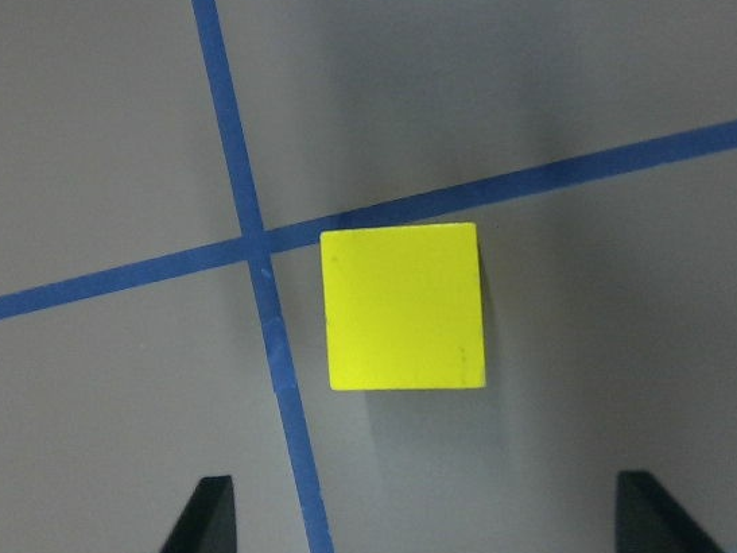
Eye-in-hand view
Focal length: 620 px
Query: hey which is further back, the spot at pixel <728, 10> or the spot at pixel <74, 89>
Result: the spot at pixel <74, 89>
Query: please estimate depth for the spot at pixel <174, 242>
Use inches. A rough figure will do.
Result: 10 in
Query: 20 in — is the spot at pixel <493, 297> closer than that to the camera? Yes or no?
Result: yes
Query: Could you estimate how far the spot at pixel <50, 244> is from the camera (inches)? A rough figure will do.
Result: 11 in
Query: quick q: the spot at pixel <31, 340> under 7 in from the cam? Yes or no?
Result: no
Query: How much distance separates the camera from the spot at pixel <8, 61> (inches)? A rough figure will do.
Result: 11 in
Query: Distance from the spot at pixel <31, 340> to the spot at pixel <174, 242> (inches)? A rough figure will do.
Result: 3 in
